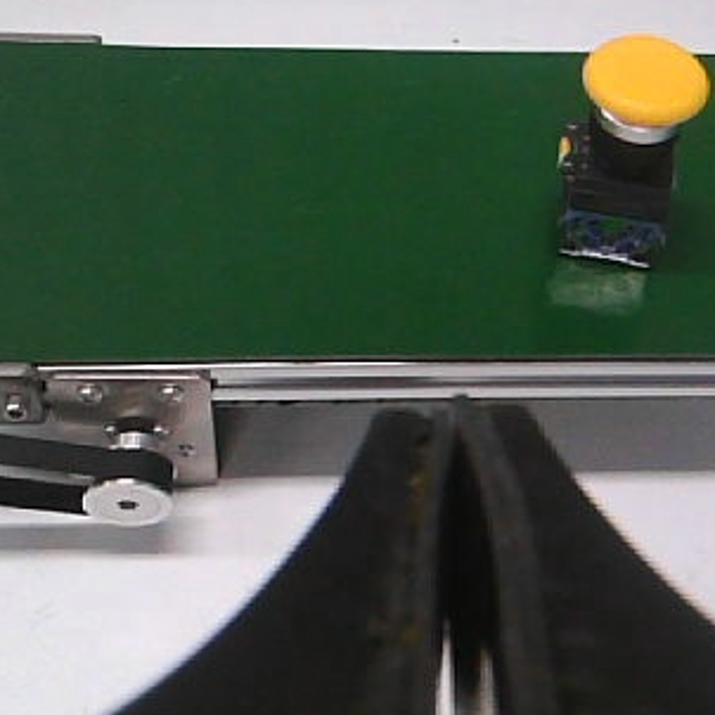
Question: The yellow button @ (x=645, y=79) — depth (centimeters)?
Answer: 35.2

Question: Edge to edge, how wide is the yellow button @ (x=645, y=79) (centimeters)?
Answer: 3.7

